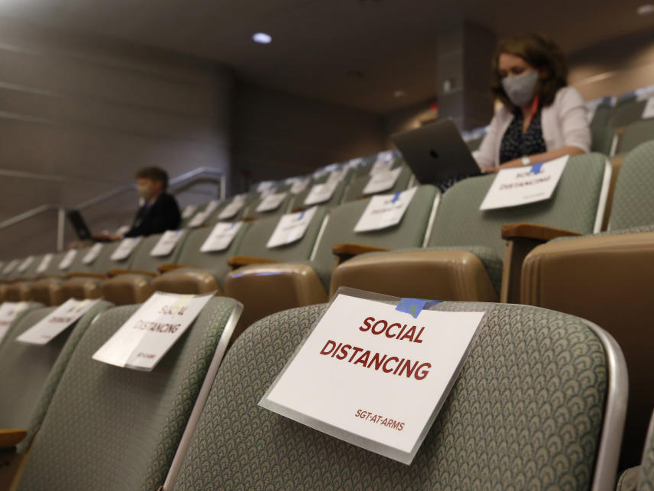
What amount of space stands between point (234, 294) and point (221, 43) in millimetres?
5067

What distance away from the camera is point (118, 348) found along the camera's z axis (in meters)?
0.73

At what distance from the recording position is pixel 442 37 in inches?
210

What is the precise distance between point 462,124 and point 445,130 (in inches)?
138

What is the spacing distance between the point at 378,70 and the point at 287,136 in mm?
1490

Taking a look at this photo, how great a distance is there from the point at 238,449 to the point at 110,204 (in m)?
5.72

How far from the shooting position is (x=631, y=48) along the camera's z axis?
217 inches

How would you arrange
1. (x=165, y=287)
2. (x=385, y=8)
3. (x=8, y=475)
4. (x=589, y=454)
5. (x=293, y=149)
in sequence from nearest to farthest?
1. (x=589, y=454)
2. (x=8, y=475)
3. (x=165, y=287)
4. (x=385, y=8)
5. (x=293, y=149)

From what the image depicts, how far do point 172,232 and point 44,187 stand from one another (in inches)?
133

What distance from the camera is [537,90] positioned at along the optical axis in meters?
1.82

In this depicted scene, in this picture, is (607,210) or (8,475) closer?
(8,475)

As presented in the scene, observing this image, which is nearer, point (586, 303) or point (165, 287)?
point (586, 303)

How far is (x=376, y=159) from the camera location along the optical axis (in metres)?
4.82

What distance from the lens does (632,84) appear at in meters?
5.47

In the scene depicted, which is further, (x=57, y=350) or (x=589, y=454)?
(x=57, y=350)

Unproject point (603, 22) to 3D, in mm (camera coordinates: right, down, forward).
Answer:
(2656, -2137, 5284)

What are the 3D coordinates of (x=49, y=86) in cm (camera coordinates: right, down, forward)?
(-271, -156, 542)

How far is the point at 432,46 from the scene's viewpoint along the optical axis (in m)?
5.81

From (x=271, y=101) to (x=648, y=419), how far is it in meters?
6.94

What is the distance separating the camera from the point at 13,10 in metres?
5.15

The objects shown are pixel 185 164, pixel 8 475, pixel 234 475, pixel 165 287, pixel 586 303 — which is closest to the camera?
pixel 234 475

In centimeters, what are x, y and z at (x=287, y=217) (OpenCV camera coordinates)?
(-14, -10, 202)

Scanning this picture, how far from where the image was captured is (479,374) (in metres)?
0.35
